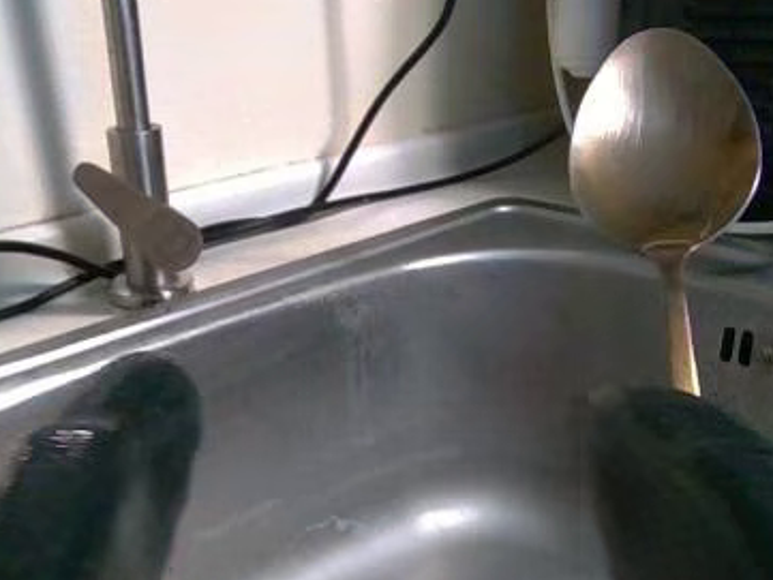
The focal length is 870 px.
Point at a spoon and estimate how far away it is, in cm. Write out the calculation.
Position in the image: (664, 157)
Edge pixels: (573, 181), (728, 224)
Span in pixels = √((728 - 573)² + (224 - 181)²) = 161 px
True span ≈ 3.9 cm
Depth = focal length · true span / span in pixels = 870 · 3.9 / 161 = 21.1 cm
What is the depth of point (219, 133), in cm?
54.6
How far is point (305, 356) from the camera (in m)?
0.49
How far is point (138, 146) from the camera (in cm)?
43.8
